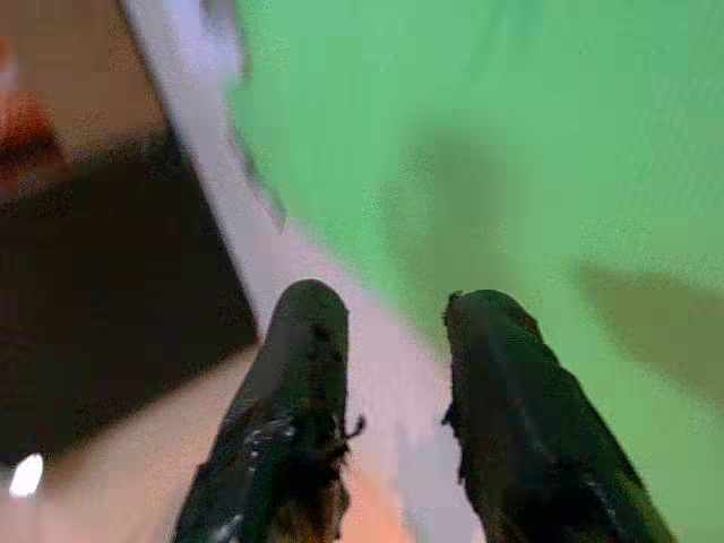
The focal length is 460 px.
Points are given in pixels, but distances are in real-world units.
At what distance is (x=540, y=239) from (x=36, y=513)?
1048 millimetres

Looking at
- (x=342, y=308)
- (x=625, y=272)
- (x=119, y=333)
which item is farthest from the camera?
(x=119, y=333)

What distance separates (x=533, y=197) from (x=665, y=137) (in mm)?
52

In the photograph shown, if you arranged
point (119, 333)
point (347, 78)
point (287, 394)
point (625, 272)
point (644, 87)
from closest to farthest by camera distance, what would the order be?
1. point (287, 394)
2. point (644, 87)
3. point (625, 272)
4. point (347, 78)
5. point (119, 333)

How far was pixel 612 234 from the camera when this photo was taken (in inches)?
5.83

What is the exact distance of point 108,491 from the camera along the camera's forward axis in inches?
33.07

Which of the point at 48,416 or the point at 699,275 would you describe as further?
the point at 48,416

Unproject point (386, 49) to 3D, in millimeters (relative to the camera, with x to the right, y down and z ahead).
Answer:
(12, -96, 202)

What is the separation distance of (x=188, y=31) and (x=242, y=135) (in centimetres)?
13.1

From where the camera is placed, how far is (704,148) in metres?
0.115

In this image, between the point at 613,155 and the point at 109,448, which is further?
the point at 109,448

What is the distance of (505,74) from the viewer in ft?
0.510

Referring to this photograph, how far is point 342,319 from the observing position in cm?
8.9

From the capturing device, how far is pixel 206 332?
2.927 ft

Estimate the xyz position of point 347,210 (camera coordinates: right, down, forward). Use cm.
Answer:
(-0.9, -3.9, 32.2)

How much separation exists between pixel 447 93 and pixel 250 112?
25.5cm

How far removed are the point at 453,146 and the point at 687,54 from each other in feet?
0.311

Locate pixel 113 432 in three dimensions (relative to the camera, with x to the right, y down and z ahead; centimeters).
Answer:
(-48.9, 33.0, 90.5)

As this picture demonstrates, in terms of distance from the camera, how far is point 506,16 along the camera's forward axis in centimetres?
14.5

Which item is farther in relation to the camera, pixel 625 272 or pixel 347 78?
pixel 347 78

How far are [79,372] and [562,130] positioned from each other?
926 millimetres

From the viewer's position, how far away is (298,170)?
1.201ft

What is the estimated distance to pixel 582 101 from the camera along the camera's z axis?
13.7 centimetres
